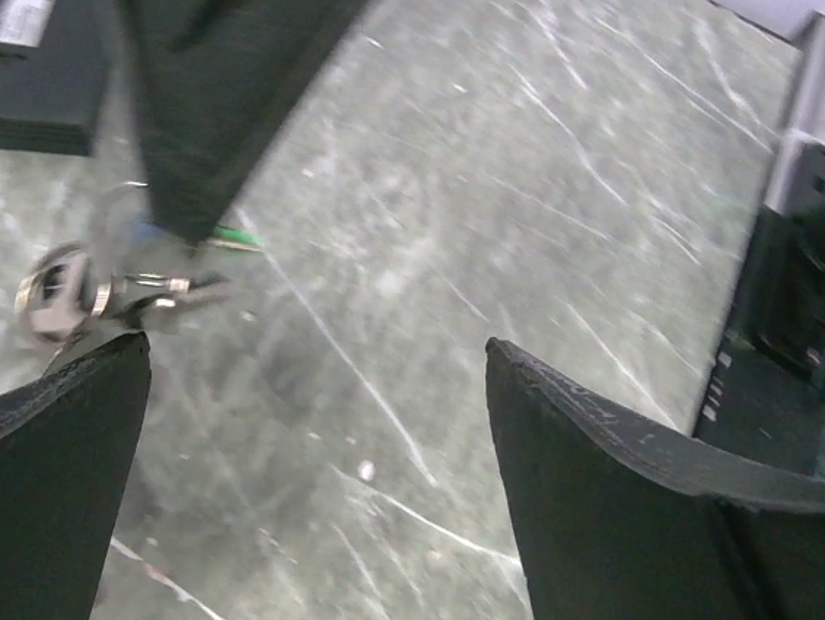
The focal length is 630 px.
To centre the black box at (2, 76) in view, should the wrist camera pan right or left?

left

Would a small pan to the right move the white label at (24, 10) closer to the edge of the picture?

yes

